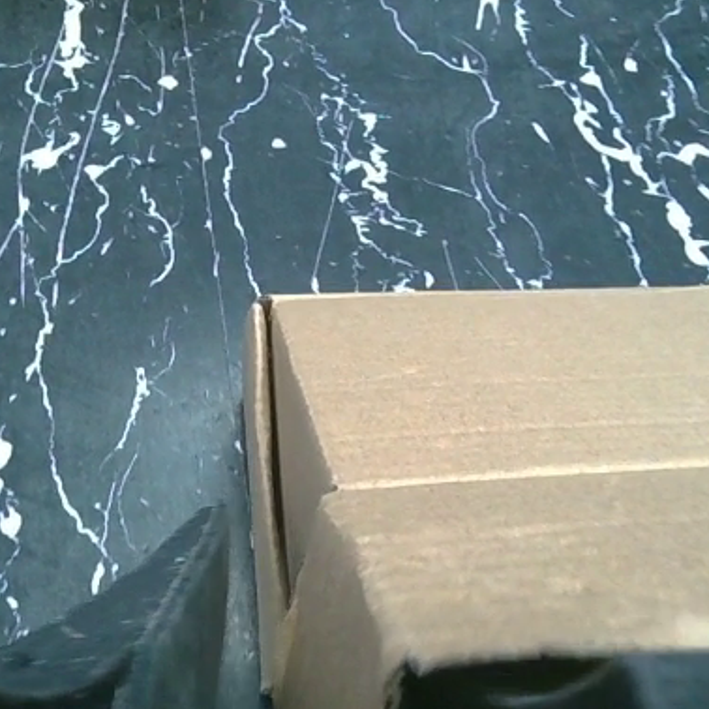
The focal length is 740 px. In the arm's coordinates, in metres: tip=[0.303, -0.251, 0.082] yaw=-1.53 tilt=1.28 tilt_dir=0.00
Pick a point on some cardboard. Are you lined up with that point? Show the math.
Cardboard: pixel (578, 417)
Going straight down, the gripper lands at: (286, 533)
Offset right in the picture: about 0.045 m
Offset up in the picture: about 0.011 m
Picture right, in the arm's axes = (cos(yaw), sin(yaw)) = (cos(-1.53), sin(-1.53)) = (0.041, -0.999)
Picture up, in the arm's axes = (-sin(yaw), cos(yaw)) = (0.999, 0.041)
Move = offset right * picture right + offset up * picture up = 0.045 * (0.041, -0.999) + 0.011 * (0.999, 0.041) = (0.013, -0.045) m
New position = tip + move = (0.303, -0.251) + (0.013, -0.045) = (0.316, -0.296) m
Distance to move = sqrt(0.013^2 + (-0.045)^2) = 0.047 m
Lined up (within 0.02 m)? 0.047 >= 0.02, so no
